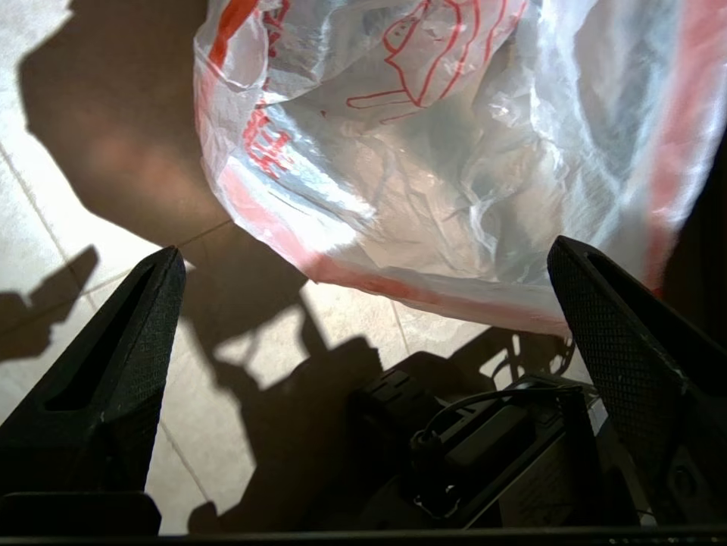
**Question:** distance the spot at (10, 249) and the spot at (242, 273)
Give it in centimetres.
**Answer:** 20.1cm.

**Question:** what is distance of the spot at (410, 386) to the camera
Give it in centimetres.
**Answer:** 54.3cm.

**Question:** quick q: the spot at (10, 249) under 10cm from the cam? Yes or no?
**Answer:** No.

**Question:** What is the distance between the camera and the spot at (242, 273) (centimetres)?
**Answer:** 49.4cm.

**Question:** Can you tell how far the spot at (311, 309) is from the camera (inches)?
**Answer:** 21.7in.

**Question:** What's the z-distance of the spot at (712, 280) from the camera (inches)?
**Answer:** 42.1in.

